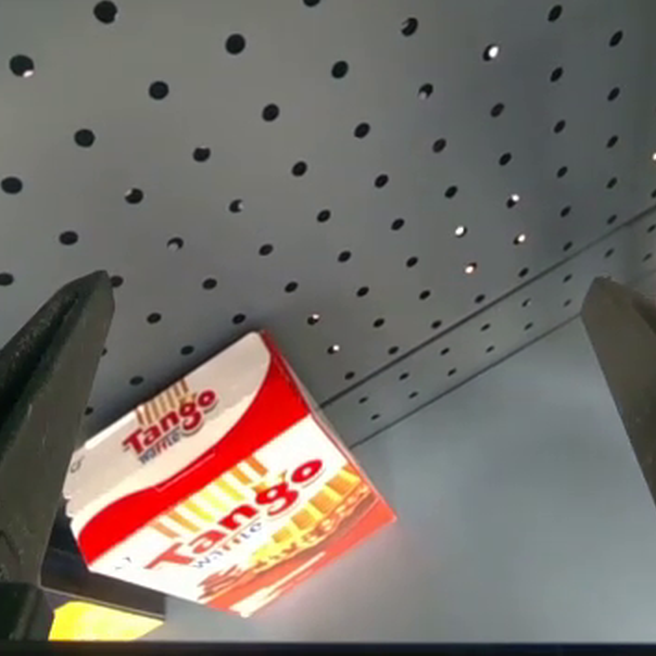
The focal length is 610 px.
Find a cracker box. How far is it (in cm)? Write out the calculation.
Pixel: (223, 497)
Opposite edges: (100, 573), (326, 423)
Size in the image = sqrt((326 - 100)**2 + (573 - 423)**2) = 271 px
Real size ~ 10.1 cm
Depth = focal length * real size / size in the image = 610 * 10.1 / 271 = 22.7 cm
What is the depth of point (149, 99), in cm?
17.2
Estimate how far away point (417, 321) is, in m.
0.297
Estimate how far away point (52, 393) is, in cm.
9.4
